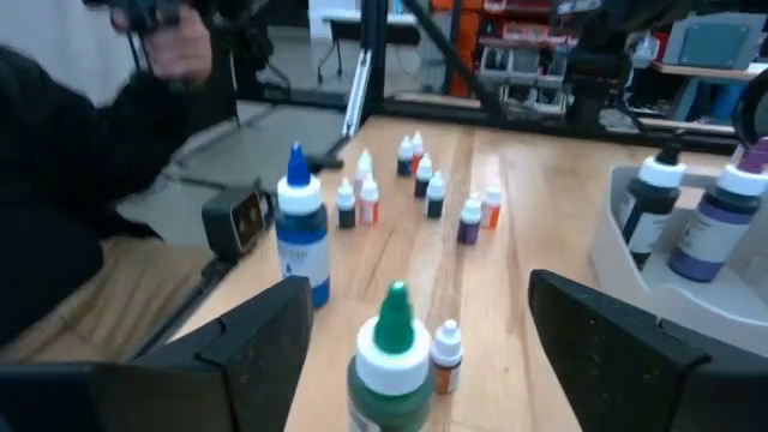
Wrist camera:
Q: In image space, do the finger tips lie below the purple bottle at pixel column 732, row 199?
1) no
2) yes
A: 2) yes
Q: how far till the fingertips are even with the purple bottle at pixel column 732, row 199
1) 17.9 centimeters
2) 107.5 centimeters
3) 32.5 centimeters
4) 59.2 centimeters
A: 1) 17.9 centimeters
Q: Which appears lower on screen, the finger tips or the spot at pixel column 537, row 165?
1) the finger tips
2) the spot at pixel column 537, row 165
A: 1) the finger tips
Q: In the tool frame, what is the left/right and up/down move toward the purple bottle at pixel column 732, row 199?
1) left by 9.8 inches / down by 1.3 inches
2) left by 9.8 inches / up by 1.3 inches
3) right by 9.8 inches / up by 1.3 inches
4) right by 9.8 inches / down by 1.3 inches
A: 4) right by 9.8 inches / down by 1.3 inches
